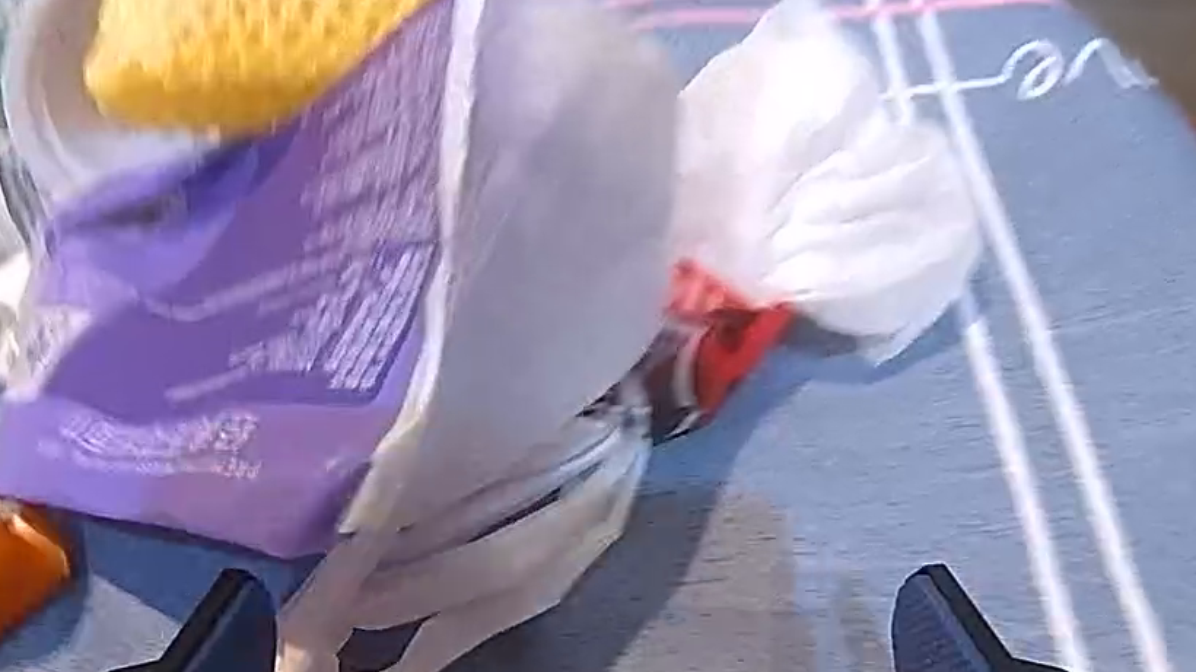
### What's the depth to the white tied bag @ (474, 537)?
Roughly 14 cm

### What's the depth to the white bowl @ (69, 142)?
Roughly 20 cm

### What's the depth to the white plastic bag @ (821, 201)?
Roughly 17 cm

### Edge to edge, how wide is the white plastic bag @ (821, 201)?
Roughly 7 cm

